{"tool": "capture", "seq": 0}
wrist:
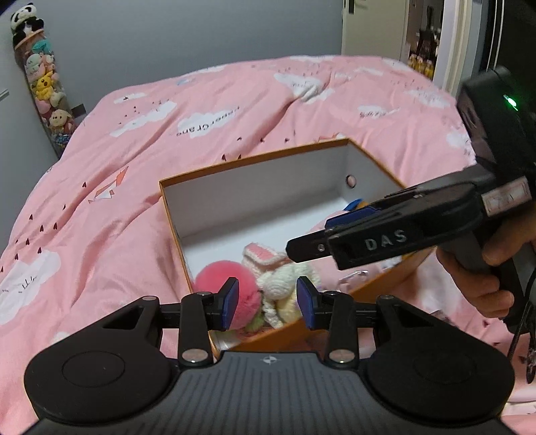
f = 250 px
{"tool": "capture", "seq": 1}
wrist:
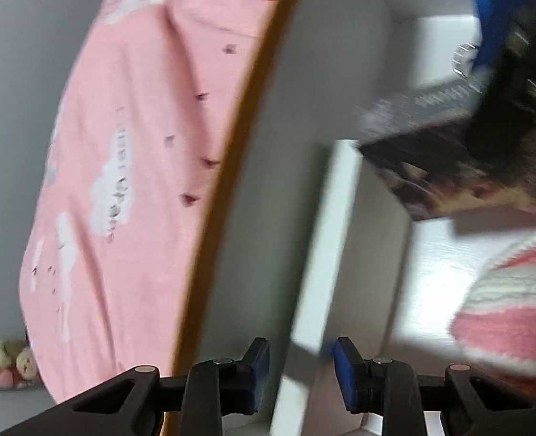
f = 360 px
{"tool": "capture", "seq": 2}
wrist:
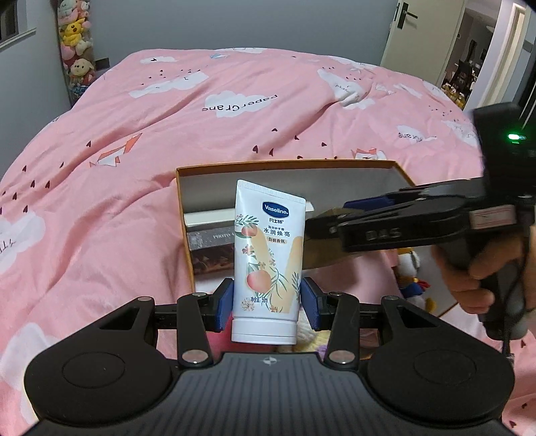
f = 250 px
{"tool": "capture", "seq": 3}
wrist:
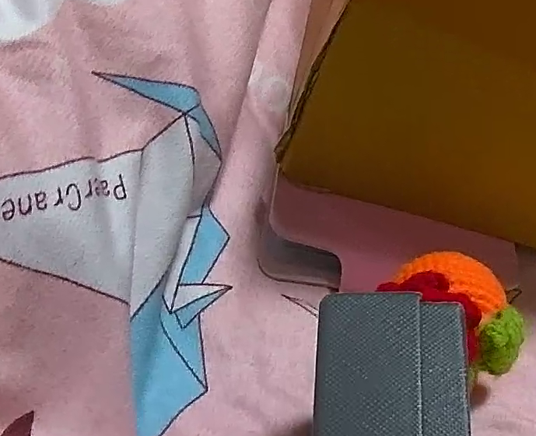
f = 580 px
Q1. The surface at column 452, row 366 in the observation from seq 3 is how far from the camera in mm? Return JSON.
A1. {"result_mm": 106}

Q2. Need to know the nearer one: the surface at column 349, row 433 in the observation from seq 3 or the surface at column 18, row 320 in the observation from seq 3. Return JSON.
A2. {"result": "surface at column 349, row 433 in the observation from seq 3"}

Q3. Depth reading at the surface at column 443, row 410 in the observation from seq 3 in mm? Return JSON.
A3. {"result_mm": 102}

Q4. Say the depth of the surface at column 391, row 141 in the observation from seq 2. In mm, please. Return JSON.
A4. {"result_mm": 569}

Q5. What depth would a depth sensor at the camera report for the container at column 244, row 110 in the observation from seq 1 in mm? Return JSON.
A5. {"result_mm": 145}

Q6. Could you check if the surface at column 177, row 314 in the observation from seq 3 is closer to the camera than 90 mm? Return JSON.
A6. {"result": false}

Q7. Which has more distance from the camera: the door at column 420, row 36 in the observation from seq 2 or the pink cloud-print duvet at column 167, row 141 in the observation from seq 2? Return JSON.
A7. {"result": "door"}

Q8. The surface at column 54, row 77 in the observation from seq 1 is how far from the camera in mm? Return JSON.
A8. {"result_mm": 1395}

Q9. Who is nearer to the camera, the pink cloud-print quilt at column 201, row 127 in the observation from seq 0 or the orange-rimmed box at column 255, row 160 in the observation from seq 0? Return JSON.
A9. {"result": "orange-rimmed box"}

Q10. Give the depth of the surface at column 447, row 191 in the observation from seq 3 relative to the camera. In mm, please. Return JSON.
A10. {"result_mm": 209}

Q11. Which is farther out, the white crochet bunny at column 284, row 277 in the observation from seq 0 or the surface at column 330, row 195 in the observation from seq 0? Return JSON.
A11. {"result": "surface at column 330, row 195 in the observation from seq 0"}

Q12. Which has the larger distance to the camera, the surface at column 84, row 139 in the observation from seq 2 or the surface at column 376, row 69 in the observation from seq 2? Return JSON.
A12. {"result": "surface at column 376, row 69 in the observation from seq 2"}

